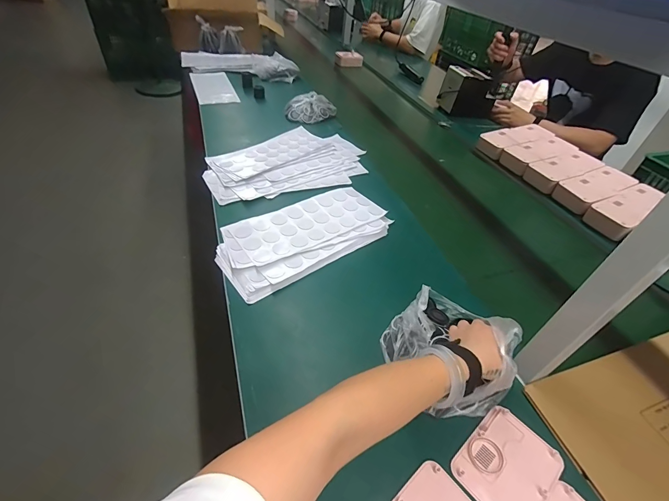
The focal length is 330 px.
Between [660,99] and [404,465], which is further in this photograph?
[660,99]

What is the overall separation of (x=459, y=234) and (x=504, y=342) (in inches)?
15.85

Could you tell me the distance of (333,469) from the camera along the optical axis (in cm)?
26.8

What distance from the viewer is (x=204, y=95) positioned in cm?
118.1

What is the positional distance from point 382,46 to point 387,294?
6.742 feet

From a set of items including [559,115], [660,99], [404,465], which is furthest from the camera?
[559,115]

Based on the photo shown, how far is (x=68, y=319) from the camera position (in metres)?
0.930

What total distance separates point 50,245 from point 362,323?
1212 millimetres

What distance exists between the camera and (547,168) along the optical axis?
0.923 metres

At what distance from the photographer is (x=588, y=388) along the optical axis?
531 millimetres

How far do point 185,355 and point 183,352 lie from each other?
15 mm

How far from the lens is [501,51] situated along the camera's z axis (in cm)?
122.9

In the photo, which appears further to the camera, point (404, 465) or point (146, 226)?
point (146, 226)

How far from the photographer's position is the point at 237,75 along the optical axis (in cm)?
137.3

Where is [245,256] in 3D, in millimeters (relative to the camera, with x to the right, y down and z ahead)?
(-167, 11, 621)

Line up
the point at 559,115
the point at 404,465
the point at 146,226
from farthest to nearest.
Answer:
the point at 146,226
the point at 559,115
the point at 404,465

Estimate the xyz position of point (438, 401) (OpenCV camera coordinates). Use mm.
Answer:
(115, 167, 363)

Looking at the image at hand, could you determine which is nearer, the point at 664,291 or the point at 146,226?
the point at 664,291

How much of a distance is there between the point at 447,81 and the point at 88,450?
5.542 feet

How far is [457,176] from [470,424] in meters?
1.014

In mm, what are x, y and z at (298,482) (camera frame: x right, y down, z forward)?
(-26, 167, 236)

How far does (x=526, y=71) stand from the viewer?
149.3cm

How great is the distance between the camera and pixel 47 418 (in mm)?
800
